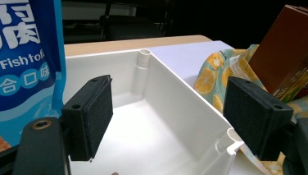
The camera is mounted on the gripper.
What is the Euclidean distance between the surface at <219, 56> and the white bin located at <188, 108>? Reply in plain English. From the surface at <219, 56> to the white bin located at <188, 108> it is 125 mm.
I need to know which is nearer the camera, the surface at <280, 115> or the surface at <282, 49>. Reply in plain English. In this photo, of the surface at <280, 115> and the surface at <282, 49>, the one closer to the camera is the surface at <280, 115>.
How far off is the white bin located at <188, 108> from whoever took this picture? Reply in plain English. The image puts the white bin located at <188, 108> at a depth of 227 mm.
